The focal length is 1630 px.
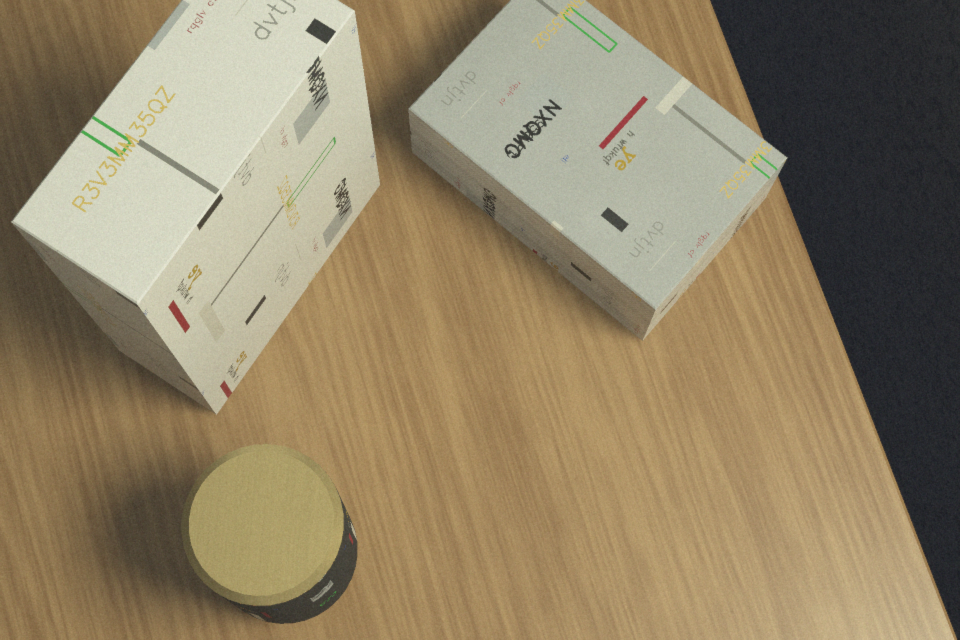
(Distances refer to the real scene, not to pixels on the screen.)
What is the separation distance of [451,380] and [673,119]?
180mm

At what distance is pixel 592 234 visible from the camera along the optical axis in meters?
0.826

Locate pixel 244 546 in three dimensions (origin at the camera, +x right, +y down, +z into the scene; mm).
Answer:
(-107, 102, 738)

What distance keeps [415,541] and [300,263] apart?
0.156 m

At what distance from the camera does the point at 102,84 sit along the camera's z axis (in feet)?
2.999

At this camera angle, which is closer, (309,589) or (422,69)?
(309,589)

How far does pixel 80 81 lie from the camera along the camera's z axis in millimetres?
915

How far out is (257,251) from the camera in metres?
0.763

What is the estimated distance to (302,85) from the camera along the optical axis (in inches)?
26.96

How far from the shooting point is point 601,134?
33.08 inches

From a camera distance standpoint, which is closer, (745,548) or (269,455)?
(269,455)

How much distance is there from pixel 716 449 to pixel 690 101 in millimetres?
183

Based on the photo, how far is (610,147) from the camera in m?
0.838

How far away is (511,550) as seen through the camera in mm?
849

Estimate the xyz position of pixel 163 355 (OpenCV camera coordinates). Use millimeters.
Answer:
(-148, 17, 765)

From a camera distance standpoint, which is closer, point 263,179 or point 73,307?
point 263,179

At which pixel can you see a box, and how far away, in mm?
(593,154), 837 mm

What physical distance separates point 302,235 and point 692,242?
197 millimetres
